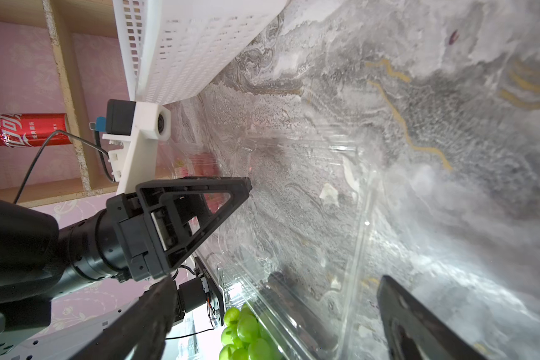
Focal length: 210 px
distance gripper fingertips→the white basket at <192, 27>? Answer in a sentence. The straight-line distance between the gripper tips and the white basket at <192, 27> is 17.5 cm.
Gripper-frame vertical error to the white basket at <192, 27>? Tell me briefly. Move the gripper 10.6 cm up.
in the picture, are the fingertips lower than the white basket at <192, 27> Yes.
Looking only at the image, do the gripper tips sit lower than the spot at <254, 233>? Yes.
